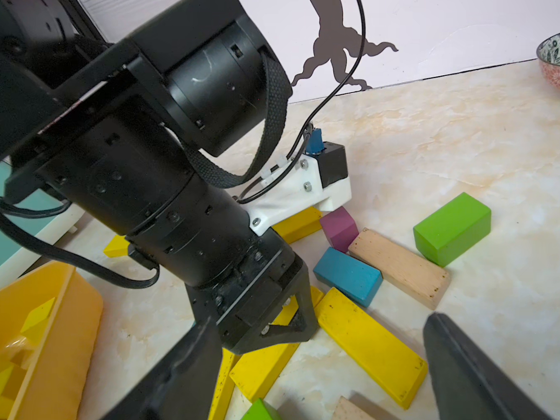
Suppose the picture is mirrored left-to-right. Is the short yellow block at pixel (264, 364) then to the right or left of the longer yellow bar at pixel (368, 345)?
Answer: Right
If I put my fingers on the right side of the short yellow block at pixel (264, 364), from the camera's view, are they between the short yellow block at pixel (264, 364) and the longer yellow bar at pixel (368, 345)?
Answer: Yes
